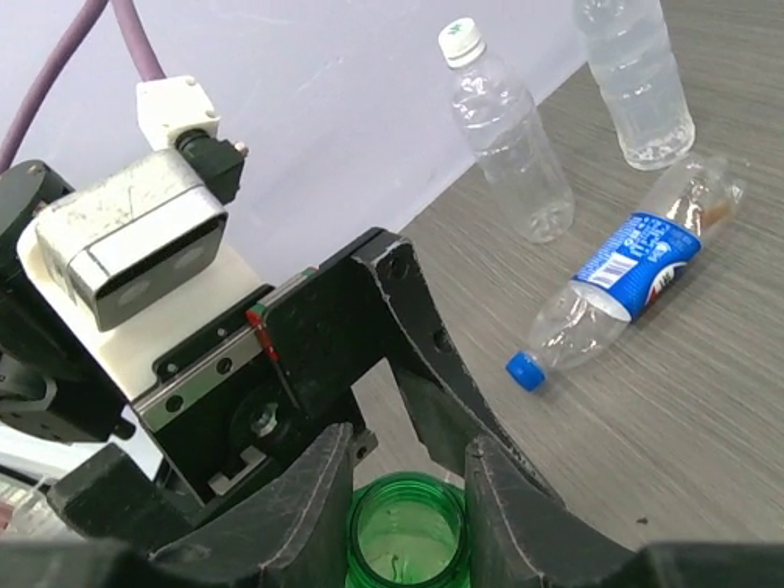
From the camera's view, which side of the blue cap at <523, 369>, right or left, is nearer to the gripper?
left
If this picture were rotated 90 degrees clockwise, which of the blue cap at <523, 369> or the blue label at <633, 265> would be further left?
the blue cap
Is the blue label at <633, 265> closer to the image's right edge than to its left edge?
yes
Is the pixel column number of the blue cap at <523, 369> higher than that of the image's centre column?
yes
